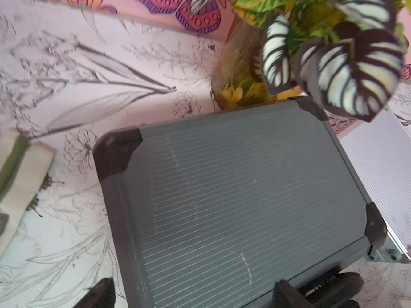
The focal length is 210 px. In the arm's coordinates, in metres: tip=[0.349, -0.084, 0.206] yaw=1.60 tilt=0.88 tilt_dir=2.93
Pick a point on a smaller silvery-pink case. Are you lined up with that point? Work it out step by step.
Smaller silvery-pink case: pixel (395, 184)
Going straight down, the gripper lands at: (165, 276)
Error right in the picture ≈ 0.397 m
Error up in the picture ≈ 0.125 m
Picture right, in the arm's axes = (cos(yaw), sin(yaw)) = (cos(1.60), sin(1.60)) = (-0.029, 1.000)
Picture up, in the arm's axes = (-sin(yaw), cos(yaw)) = (-1.000, -0.029)
Move = error right * picture right + error up * picture up = 0.397 * (-0.029, 1.000) + 0.125 * (-1.000, -0.029) = (-0.137, 0.393) m
New position = tip + move = (0.349, -0.084) + (-0.137, 0.393) = (0.212, 0.309) m
Length of the move = sqrt((-0.137)^2 + 0.393^2) = 0.416 m
Lined up (within 0.02 m)? 0.416 >= 0.02, so no
